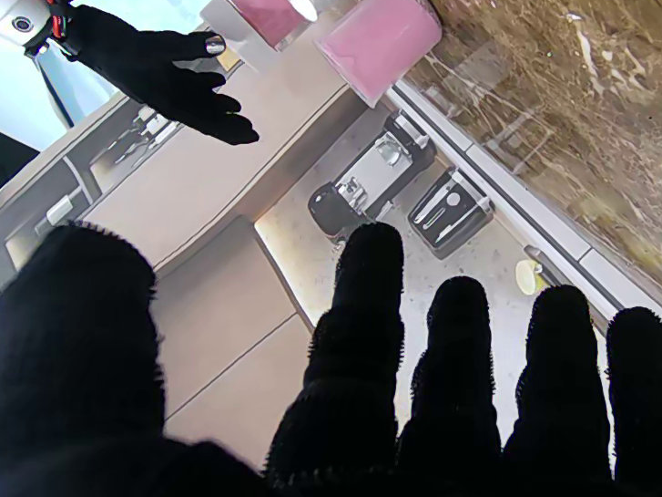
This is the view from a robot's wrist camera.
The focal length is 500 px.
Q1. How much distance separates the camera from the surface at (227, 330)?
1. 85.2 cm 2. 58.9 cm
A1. 1.

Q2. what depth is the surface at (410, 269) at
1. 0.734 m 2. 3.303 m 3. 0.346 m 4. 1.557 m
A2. 1.

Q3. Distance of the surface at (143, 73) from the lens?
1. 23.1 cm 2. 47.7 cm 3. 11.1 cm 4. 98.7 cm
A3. 2.

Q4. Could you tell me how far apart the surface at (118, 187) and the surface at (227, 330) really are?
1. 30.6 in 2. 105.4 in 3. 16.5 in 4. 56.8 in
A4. 3.

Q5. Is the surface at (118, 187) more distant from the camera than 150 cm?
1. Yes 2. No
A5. 2.

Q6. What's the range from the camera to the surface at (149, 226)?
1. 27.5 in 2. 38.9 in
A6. 2.

